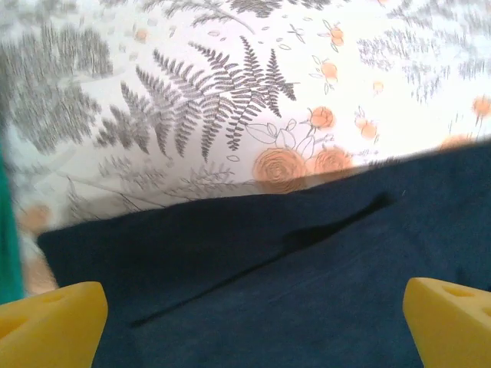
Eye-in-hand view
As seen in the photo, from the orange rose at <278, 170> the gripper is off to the left.
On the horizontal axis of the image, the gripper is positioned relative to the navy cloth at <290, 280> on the left.
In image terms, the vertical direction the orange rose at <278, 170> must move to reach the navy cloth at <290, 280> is down.
